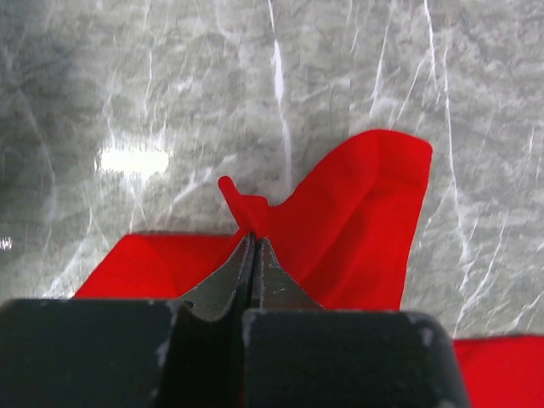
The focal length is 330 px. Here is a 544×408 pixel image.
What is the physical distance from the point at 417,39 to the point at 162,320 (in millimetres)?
223

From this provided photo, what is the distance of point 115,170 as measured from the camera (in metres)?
0.170

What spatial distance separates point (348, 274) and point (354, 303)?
21mm

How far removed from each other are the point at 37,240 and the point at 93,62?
94 mm

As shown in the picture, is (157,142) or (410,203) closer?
(157,142)

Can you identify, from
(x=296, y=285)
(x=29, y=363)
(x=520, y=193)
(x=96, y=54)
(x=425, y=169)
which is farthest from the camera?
(x=520, y=193)

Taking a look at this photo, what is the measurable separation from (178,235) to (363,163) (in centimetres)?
11.4

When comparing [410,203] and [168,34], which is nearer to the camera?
[168,34]

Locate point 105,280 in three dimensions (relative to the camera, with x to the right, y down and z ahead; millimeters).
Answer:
(-86, 39, 173)

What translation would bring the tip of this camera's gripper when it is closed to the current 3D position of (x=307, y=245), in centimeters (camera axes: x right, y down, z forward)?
(2.7, 0.5, 4.5)

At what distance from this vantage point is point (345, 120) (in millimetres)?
194

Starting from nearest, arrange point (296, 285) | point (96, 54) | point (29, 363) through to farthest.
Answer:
1. point (29, 363)
2. point (296, 285)
3. point (96, 54)

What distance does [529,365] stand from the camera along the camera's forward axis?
9.51 inches

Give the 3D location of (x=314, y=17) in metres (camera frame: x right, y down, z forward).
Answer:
(0.024, -0.105, 0.184)

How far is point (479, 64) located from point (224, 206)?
7.26 inches

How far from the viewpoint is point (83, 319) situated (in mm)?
33

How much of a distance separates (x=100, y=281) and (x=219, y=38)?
0.466 ft

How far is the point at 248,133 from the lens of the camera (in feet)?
0.600

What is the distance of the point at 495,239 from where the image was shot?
0.745 ft

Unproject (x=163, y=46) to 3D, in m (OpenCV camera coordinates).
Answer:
(-0.055, -0.082, 0.169)

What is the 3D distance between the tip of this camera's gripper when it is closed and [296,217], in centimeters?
5.0

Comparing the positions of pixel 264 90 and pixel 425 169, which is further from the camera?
pixel 425 169

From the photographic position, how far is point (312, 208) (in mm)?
194

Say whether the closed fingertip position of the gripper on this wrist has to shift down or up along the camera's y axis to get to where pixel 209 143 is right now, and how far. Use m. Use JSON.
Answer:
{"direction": "up", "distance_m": 0.051}

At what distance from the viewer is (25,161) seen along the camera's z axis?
16.1cm

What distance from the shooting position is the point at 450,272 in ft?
0.728

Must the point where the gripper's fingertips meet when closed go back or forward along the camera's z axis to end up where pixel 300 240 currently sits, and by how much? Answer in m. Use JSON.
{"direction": "forward", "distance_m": 0.044}
